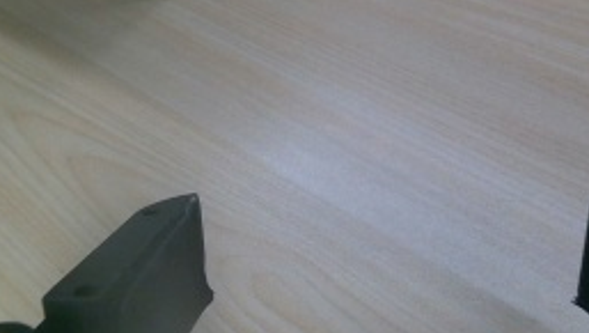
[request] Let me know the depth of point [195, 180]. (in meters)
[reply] 0.187 m.
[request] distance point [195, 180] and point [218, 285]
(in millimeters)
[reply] My estimate is 41 mm.
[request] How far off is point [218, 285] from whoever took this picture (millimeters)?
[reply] Estimated at 168 mm.
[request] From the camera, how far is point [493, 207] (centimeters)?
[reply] 15.3 cm from the camera.
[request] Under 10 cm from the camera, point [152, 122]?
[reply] No.
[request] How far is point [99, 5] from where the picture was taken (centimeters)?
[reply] About 23.8 cm.
